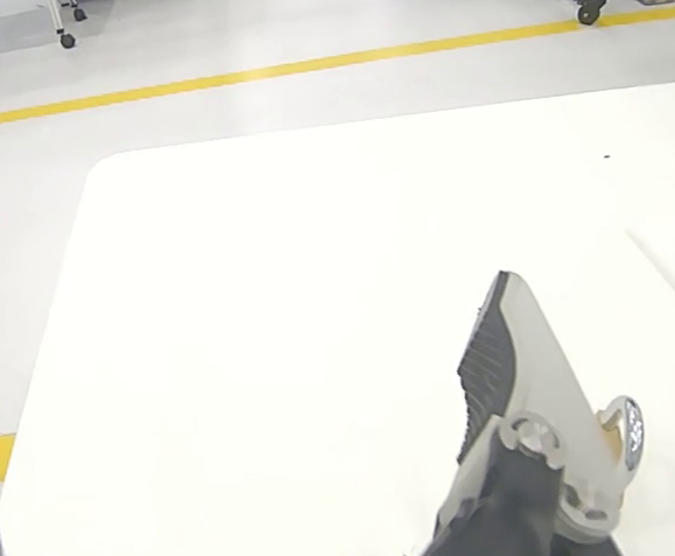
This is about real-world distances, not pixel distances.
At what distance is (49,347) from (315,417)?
179 millimetres

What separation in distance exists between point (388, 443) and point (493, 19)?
2371 millimetres

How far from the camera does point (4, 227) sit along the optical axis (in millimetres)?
1489

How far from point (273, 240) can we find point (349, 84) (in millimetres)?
1728

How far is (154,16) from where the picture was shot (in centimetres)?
257.7

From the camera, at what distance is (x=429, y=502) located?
0.28 m

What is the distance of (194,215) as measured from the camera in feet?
1.38

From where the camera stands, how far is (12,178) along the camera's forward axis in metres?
1.64

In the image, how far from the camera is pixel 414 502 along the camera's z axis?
28.2 centimetres

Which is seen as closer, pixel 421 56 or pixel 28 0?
pixel 421 56

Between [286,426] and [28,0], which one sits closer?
[286,426]

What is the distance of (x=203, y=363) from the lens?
0.33 metres

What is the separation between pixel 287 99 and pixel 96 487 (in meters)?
1.83

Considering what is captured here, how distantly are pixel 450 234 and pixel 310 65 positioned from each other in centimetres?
191.4

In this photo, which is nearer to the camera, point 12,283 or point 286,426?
point 286,426

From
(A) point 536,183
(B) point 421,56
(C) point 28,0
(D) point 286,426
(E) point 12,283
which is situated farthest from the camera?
(C) point 28,0

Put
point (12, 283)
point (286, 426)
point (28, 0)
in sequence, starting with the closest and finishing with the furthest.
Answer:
point (286, 426)
point (12, 283)
point (28, 0)

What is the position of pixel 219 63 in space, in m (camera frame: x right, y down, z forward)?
(-0.470, -0.876, 2.193)

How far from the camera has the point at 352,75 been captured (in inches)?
80.23

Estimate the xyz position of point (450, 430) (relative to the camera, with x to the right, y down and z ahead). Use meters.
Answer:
(0.057, 0.079, 0.307)

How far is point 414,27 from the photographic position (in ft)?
7.59

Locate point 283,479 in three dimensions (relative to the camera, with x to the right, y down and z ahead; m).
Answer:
(-0.027, 0.103, 0.288)

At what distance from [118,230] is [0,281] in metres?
1.18
